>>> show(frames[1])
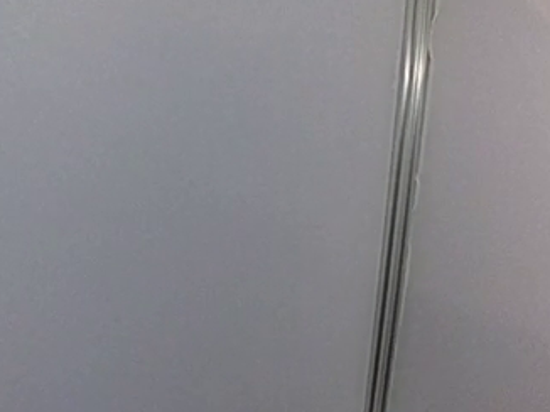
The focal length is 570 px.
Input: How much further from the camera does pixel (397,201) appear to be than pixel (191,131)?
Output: 24.6 cm
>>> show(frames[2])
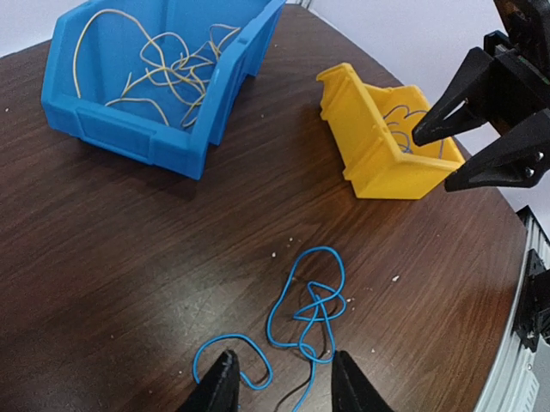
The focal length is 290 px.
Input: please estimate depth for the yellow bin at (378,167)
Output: 25.5 cm
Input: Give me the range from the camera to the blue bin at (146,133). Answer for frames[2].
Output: 18.6 cm
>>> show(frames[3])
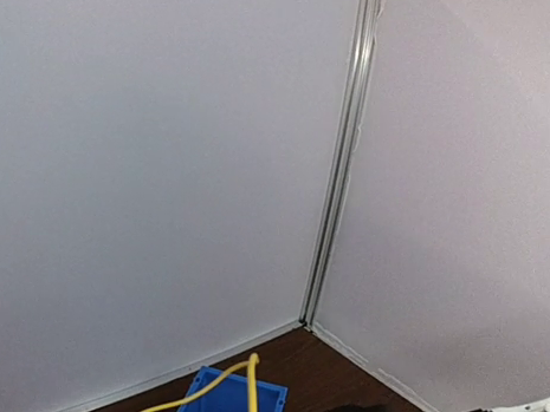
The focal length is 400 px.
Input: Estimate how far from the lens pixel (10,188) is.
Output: 44.5 cm
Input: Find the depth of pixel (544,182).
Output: 59.1 cm
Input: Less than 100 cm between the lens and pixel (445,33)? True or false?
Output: True
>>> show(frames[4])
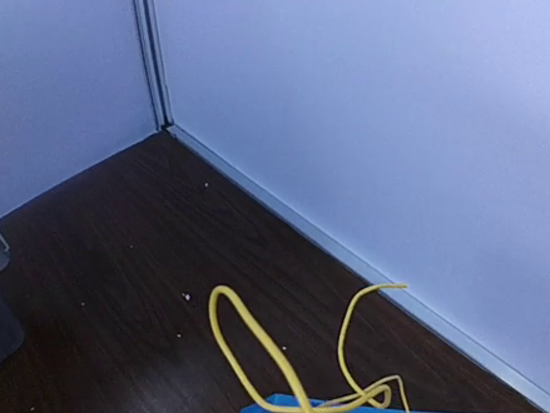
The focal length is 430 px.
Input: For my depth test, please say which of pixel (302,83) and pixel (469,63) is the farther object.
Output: Pixel (302,83)
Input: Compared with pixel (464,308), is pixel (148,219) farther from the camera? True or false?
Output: True
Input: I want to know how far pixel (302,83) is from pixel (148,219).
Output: 30.1 cm
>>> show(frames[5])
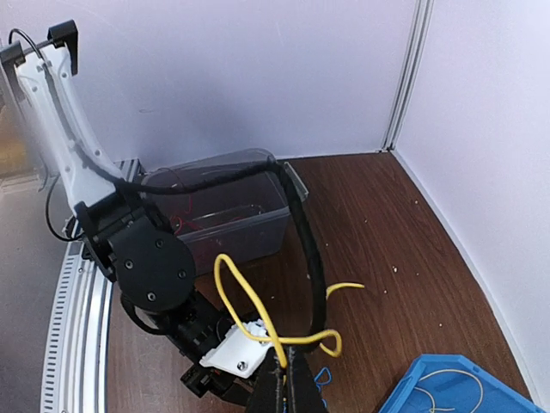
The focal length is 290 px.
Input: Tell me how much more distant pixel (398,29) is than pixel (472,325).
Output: 16.2 cm
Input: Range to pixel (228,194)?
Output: 57.2 cm
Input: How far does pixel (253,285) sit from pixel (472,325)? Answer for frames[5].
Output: 41.5 cm
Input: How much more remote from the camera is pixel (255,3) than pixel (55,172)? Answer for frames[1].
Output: 12.2 cm
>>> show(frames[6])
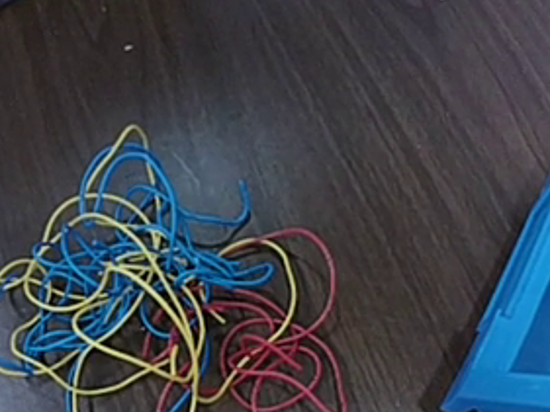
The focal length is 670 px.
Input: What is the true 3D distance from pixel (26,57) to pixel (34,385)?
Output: 20.0 cm
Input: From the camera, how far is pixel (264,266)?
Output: 30.5 cm
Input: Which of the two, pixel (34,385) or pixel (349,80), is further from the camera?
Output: Pixel (349,80)
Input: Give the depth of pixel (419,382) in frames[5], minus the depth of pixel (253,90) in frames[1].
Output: -35.5 cm
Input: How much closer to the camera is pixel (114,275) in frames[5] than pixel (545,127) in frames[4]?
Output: 4.8 cm
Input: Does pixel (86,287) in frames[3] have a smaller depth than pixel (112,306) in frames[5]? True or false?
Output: False
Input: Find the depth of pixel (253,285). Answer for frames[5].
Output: 48.4 cm
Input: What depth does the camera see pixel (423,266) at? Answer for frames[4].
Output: 47.0 cm
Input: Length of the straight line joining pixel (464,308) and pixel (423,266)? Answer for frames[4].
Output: 6.9 cm
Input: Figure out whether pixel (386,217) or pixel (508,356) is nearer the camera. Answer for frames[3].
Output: Pixel (508,356)
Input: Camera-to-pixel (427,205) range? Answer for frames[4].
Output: 42.2 cm
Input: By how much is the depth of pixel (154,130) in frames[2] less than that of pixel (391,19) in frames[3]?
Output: 58.6 cm
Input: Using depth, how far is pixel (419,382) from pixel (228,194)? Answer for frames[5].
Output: 48.2 cm
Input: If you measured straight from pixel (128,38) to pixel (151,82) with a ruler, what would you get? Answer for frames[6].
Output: 4.0 cm
